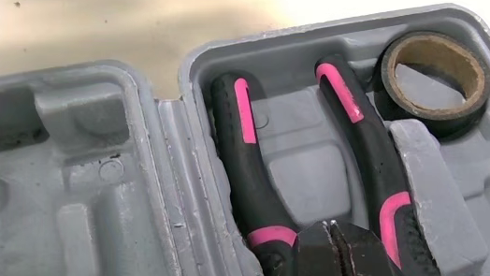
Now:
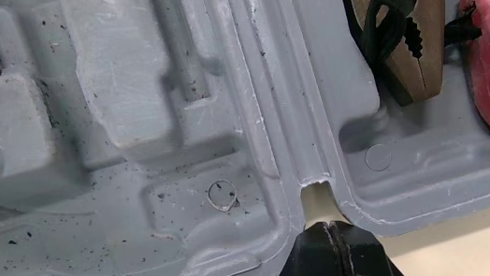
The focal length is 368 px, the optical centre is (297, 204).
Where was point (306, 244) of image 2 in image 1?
on the gripper
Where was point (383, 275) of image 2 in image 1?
on the gripper
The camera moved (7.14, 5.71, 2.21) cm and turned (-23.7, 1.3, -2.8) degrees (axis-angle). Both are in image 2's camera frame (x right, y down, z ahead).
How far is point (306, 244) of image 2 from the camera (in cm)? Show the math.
Same point in image 1: it moves with the camera, so can't triangulate
Depth by eye ≈ 8.7 cm
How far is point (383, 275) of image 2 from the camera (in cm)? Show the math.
Same point in image 1: it moves with the camera, so can't triangulate
Depth by eye ≈ 7.0 cm
